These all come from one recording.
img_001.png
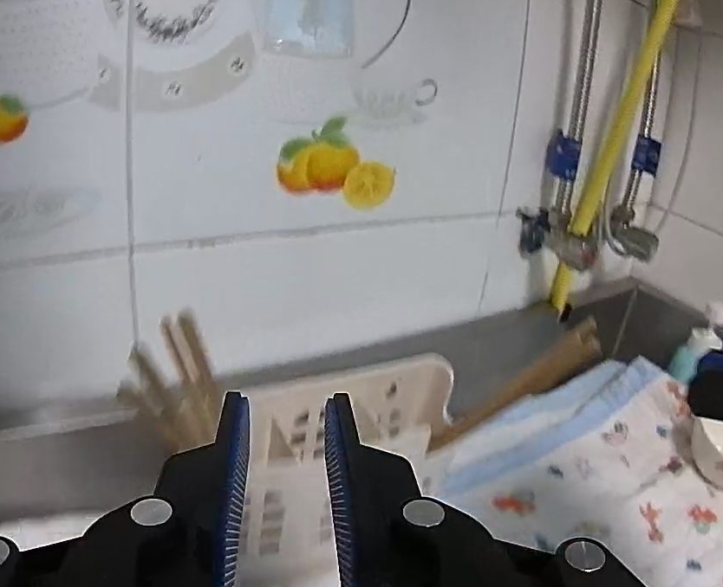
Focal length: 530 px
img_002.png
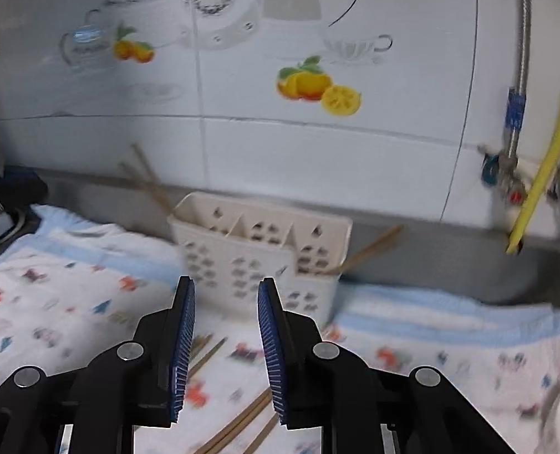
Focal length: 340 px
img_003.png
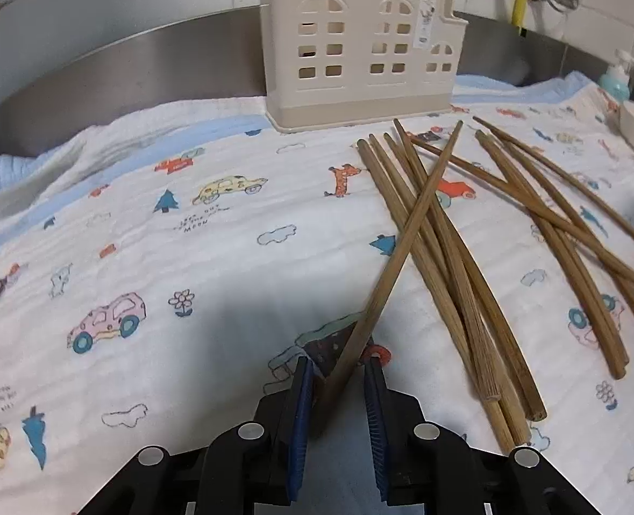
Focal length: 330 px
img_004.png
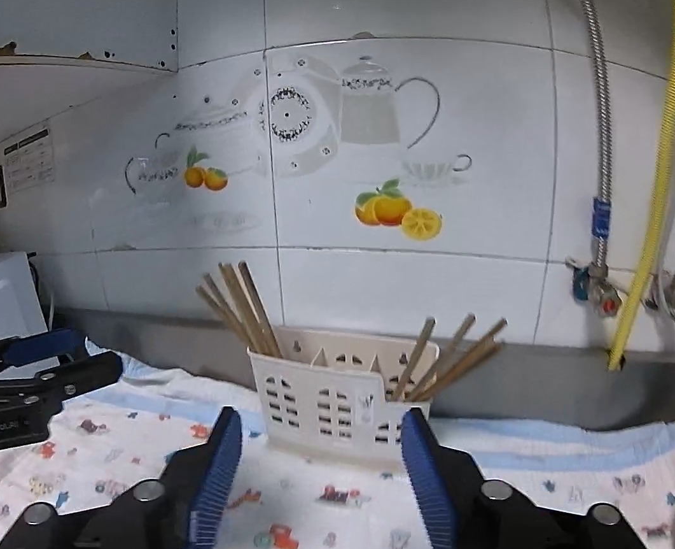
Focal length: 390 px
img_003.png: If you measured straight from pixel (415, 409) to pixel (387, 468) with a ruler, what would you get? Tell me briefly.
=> Looks like 2.5 centimeters.
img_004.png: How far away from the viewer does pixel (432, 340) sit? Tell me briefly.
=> 47.8 centimeters, roughly.
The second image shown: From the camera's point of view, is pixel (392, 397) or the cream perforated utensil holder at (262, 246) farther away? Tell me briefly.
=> It would be the cream perforated utensil holder at (262, 246).
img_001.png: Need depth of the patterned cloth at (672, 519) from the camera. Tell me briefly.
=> Roughly 43.5 centimeters from the viewpoint.
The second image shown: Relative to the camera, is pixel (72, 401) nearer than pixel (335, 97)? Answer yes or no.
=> yes
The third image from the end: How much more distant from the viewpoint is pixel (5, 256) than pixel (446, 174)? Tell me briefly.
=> It's 8.4 centimeters farther away.
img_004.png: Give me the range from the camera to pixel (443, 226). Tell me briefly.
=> 43.6 centimeters or so.
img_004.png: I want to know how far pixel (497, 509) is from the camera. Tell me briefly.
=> Looks like 6.9 centimeters.
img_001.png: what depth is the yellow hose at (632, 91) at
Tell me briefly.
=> Around 45.2 centimeters.
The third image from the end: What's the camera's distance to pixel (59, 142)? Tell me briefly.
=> 49.1 centimeters, roughly.
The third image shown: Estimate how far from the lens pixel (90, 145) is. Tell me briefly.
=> Approximately 24.6 centimeters.
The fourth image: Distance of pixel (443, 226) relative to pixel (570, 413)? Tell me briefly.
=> They're about 30.8 centimeters apart.
